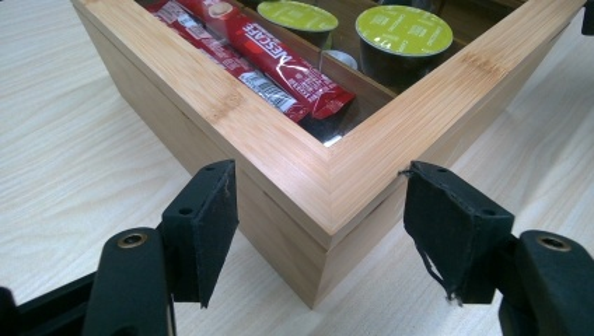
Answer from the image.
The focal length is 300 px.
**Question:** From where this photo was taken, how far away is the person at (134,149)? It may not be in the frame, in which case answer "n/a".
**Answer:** n/a

**Question:** What's the distance from my viewpoint to the box at (280,150)? It may not be in the frame, in which case answer "n/a".
**Answer:** 10.6 cm

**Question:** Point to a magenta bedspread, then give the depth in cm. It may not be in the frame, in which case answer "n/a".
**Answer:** n/a

**Question:** The spot at (552,178) is how far from the camera?
**Answer:** 20.8 cm

